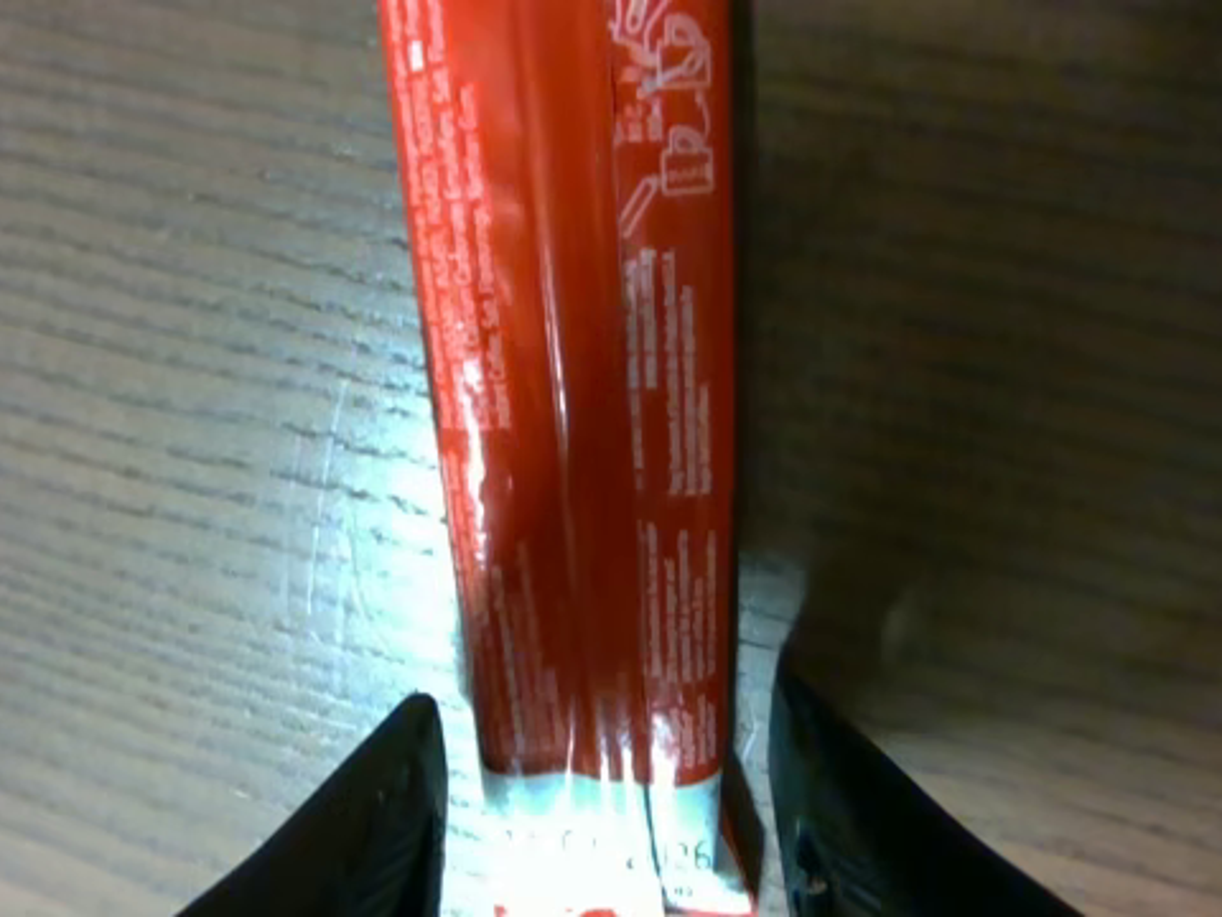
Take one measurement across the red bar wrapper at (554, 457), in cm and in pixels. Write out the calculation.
Actual size ≈ 2.8 cm
Edges: (441, 460), (731, 453)
Size in pixels = sqrt((731 - 441)^2 + (460 - 453)^2) = 290 px
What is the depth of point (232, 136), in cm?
8.5
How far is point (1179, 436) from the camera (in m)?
0.08
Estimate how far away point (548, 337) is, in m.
0.07
